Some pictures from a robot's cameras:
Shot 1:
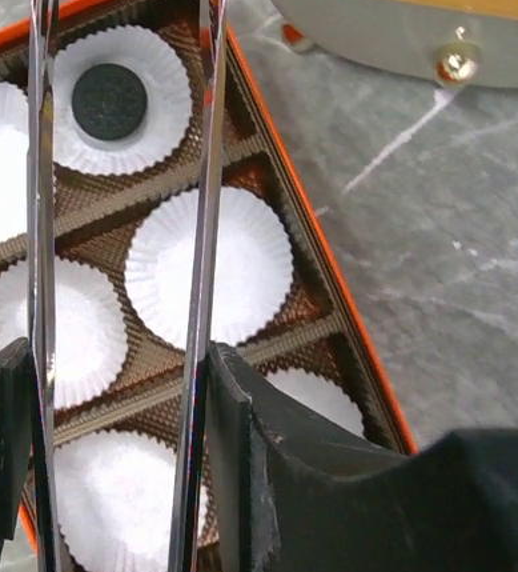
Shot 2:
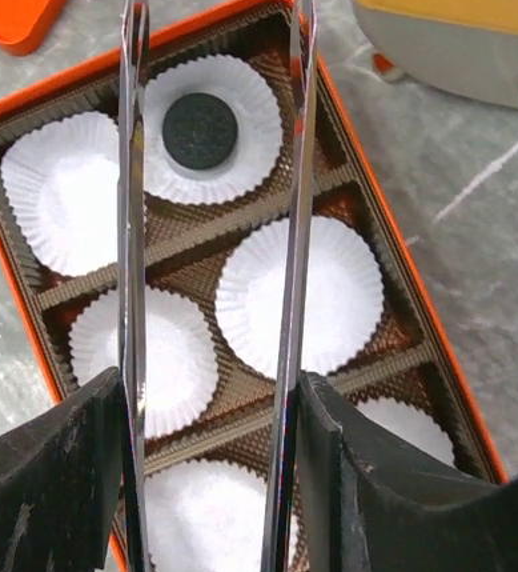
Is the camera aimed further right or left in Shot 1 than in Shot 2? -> right
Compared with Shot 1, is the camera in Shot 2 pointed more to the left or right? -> left
